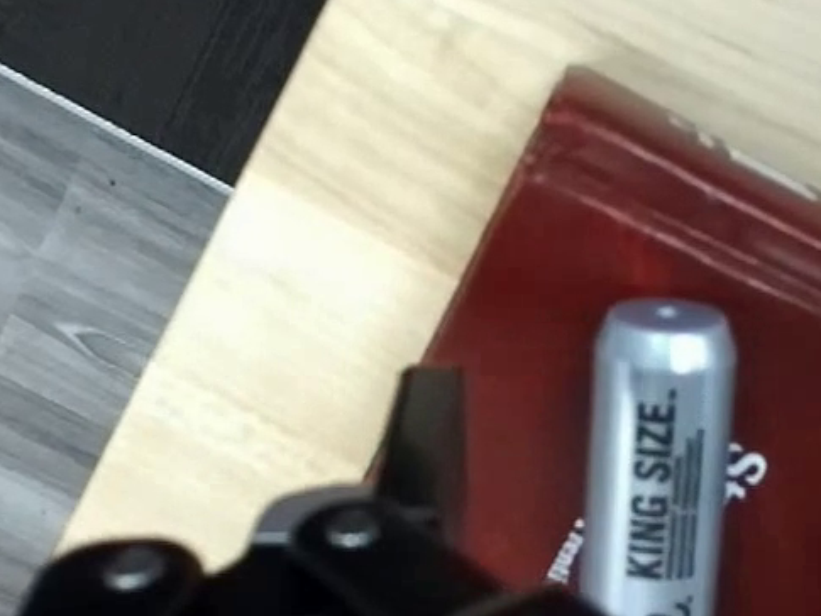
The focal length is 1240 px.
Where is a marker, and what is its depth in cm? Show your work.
Pixel: (657, 484)
Endpoints: (586, 480), (726, 490)
Span in pixels = √((726 − 586)² + (490 − 480)²) = 140 px
Physical span ≈ 2.1 cm
Depth = focal length × physical span ÷ span in pixels = 1240 × 2.1 ÷ 140 = 18.6 cm
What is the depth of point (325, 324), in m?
0.235
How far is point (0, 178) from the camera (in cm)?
113.9
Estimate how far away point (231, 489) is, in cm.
24.4
